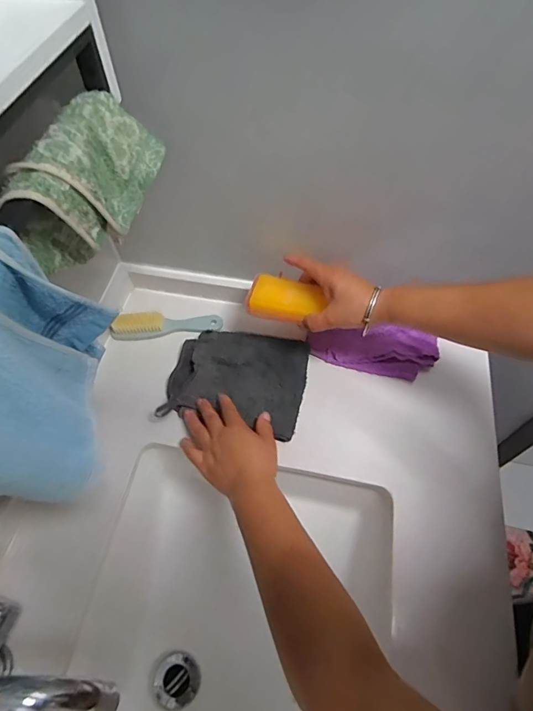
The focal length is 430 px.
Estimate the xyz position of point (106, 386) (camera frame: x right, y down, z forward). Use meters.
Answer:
(-0.225, 0.044, 0.600)

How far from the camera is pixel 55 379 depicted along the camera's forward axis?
34.6 cm

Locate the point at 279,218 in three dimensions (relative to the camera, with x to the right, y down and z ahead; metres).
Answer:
(0.018, -0.192, 0.599)

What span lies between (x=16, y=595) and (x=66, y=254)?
0.394 m

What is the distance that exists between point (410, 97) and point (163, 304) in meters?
0.466

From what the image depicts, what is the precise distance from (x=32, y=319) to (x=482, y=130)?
48.8 cm

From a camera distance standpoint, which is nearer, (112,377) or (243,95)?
(243,95)

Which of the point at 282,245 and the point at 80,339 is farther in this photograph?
the point at 282,245

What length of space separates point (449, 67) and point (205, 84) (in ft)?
0.836

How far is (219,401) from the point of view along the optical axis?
0.586m

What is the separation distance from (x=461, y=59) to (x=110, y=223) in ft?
1.224

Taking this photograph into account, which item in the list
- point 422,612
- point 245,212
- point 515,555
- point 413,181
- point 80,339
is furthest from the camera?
point 515,555

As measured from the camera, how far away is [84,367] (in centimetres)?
38.5

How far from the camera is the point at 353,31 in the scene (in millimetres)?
416

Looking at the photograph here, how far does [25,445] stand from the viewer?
311 millimetres

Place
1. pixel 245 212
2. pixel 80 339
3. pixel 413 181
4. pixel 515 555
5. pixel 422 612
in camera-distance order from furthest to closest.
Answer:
pixel 515 555 → pixel 245 212 → pixel 413 181 → pixel 422 612 → pixel 80 339

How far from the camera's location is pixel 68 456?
35.2cm

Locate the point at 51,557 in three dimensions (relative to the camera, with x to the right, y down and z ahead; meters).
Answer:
(-0.265, 0.248, 0.525)

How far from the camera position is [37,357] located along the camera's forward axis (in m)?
0.327

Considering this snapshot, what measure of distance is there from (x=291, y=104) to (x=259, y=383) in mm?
354

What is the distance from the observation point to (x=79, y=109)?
381 millimetres

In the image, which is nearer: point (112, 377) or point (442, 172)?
point (442, 172)

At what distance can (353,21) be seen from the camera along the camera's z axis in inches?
16.06
